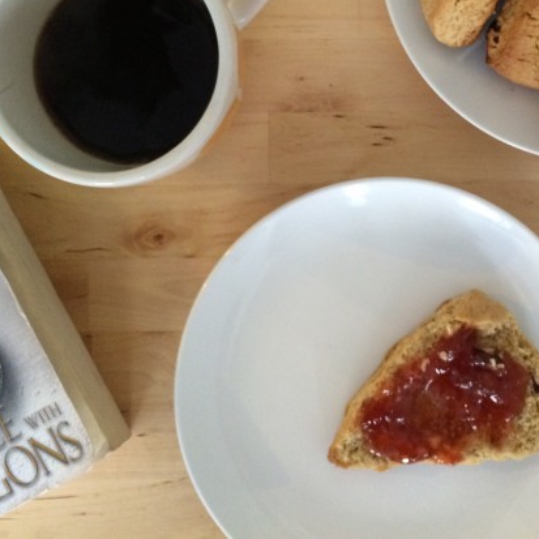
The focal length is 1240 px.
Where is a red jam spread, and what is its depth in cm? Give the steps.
Location: (445, 402)
Edge pixels: (366, 437), (523, 367)
Apparent size = √((523 - 366)² + (437 - 367)²) = 172 px
True size ≈ 7.1 cm
Distance = focal length · true size / apparent size = 1240 · 7.1 / 172 = 51.2 cm
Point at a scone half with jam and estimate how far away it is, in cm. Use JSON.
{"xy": [450, 394], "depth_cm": 50.9}
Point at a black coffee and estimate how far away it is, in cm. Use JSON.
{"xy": [127, 64], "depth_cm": 47.3}
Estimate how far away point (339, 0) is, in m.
0.529
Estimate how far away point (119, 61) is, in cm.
47.3
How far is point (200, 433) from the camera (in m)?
0.511
